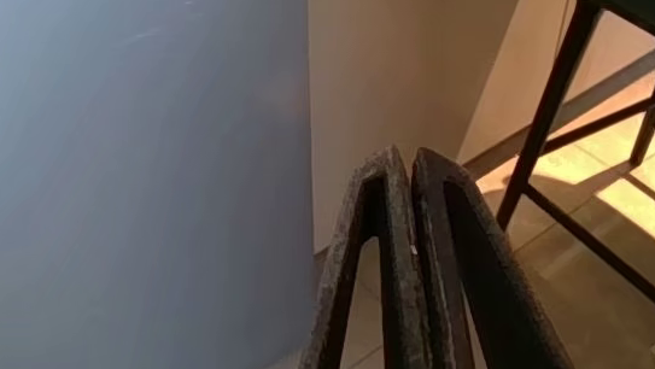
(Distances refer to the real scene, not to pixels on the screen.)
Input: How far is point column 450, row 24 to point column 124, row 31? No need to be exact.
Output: 59cm
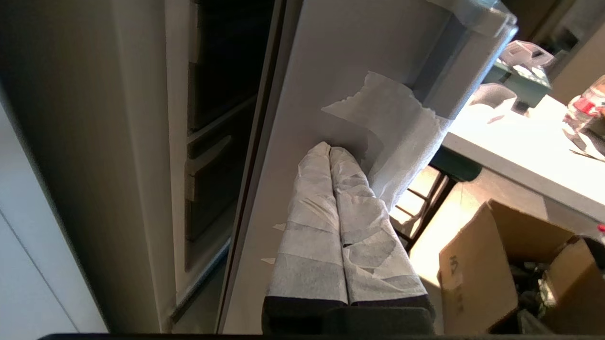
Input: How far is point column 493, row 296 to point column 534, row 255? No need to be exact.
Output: 42cm
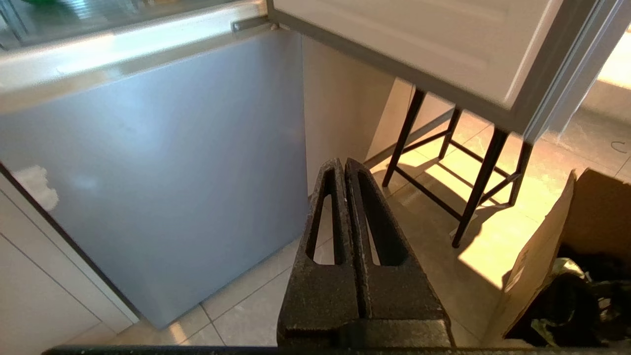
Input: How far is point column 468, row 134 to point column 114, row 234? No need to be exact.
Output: 161cm
